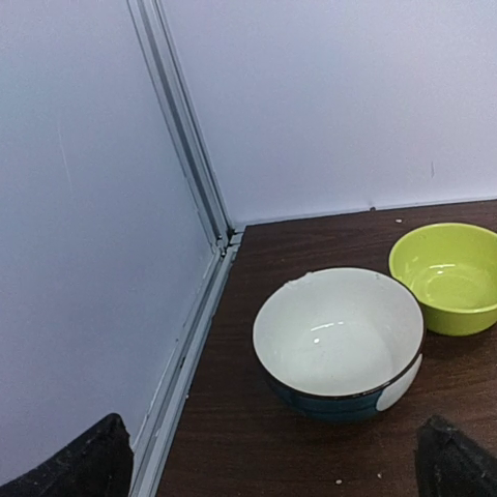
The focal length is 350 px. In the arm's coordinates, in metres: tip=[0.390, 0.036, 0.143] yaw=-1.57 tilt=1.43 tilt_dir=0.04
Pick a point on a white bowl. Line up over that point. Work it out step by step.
White bowl: pixel (338, 337)
Spot straight below the gripper: below the picture
Offset right in the picture ~ 0.027 m
Offset up in the picture ~ 0.131 m
Picture right, in the arm's axes = (cos(yaw), sin(yaw)) = (cos(-1.57), sin(-1.57)) = (0.001, -1.000)
Picture up, in the arm's axes = (-sin(yaw), cos(yaw)) = (1.000, 0.001)
Move = offset right * picture right + offset up * picture up = 0.027 * (0.001, -1.000) + 0.131 * (1.000, 0.001) = (0.131, -0.027) m
New position = tip + move = (0.390, 0.036) + (0.131, -0.027) = (0.521, 0.009) m
Distance to move = sqrt(0.131**2 + (-0.027)**2) = 0.134 m
Already lined up (within 0.02 m)? 0.134 >= 0.02, so no
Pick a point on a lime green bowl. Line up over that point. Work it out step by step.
Lime green bowl: pixel (464, 273)
Spot straight below the gripper: below the picture
Offset right in the picture ~ 0.156 m
Offset up in the picture ~ 0.185 m
Picture right, in the arm's axes = (cos(yaw), sin(yaw)) = (cos(-1.57), sin(-1.57)) = (0.001, -1.000)
Picture up, in the arm's axes = (-sin(yaw), cos(yaw)) = (1.000, 0.001)
Move = offset right * picture right + offset up * picture up = 0.156 * (0.001, -1.000) + 0.185 * (1.000, 0.001) = (0.185, -0.156) m
New position = tip + move = (0.390, 0.036) + (0.185, -0.156) = (0.575, -0.120) m
Distance to move = sqrt(0.185**2 + (-0.156)**2) = 0.242 m
Already lined up (within 0.02 m)? 0.242 >= 0.02, so no
